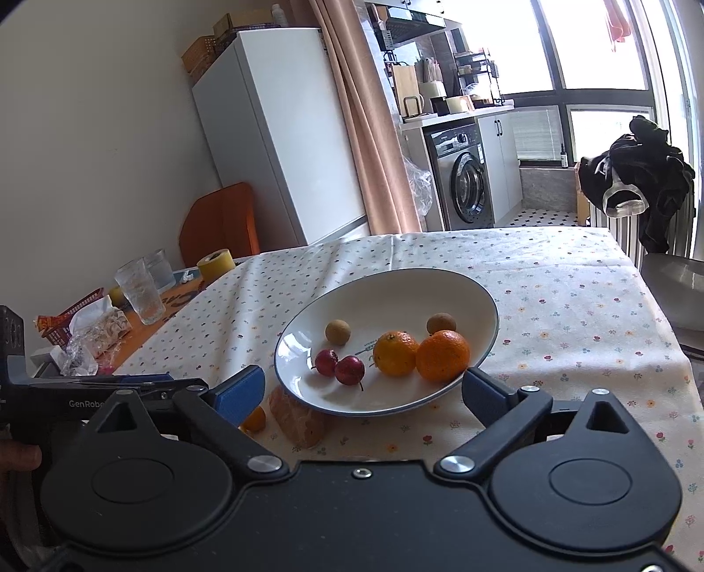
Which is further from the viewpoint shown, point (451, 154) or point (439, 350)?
point (451, 154)

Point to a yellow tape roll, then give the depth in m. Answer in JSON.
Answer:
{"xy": [216, 264], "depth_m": 0.653}

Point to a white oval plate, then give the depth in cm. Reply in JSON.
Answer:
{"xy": [396, 291], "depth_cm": 37.2}

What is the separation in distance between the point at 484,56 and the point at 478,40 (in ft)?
0.796

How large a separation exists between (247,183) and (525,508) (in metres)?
1.391

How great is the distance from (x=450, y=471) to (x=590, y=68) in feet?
9.475

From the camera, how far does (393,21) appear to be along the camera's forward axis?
142.2cm

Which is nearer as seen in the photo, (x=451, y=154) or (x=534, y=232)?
(x=534, y=232)

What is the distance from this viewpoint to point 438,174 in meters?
1.663

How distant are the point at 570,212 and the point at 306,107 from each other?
2259 millimetres

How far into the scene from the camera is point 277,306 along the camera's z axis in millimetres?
477

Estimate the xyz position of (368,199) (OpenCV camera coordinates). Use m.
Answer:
(0.029, -0.382, 1.343)

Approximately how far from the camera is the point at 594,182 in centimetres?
89.2

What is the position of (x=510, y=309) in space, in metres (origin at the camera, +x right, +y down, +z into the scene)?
(0.158, 0.020, 0.323)

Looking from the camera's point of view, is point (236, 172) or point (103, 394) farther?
point (236, 172)

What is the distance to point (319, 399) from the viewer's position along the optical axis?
26.3 centimetres

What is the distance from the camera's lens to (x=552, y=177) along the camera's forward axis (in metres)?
2.260

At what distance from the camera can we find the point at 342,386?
0.939 ft

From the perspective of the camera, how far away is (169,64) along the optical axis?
1081 mm
